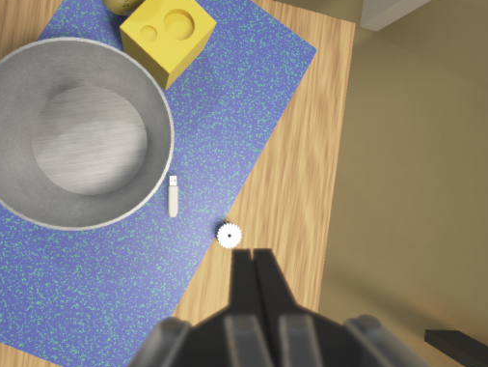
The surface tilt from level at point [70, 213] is 75°.
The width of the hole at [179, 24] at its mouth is 1.2 in.
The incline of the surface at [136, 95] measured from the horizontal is 70°.
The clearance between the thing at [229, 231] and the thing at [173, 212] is 2.1 in.
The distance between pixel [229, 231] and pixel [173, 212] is 2.8 in.
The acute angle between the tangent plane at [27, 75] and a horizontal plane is 75°.
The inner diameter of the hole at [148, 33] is 0.6 in.
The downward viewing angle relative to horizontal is 73°.
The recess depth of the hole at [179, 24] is 0.4 in.
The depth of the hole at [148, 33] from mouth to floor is 0.2 in.
